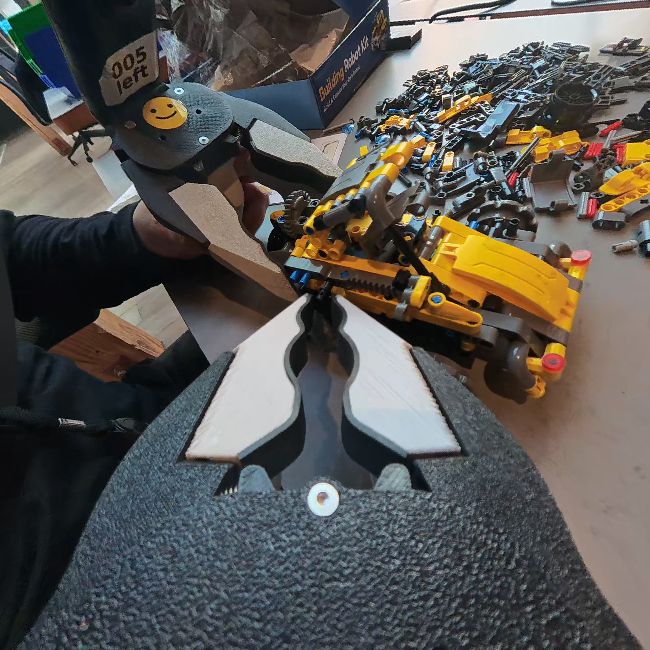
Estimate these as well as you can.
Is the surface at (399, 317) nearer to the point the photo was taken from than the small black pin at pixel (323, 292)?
yep
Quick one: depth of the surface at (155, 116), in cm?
16.8 cm
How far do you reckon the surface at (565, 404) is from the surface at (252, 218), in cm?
24.0 cm
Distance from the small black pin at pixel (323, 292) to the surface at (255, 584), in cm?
12.2 cm
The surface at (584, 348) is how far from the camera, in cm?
14.6 cm
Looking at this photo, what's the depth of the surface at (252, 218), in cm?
22.7 cm
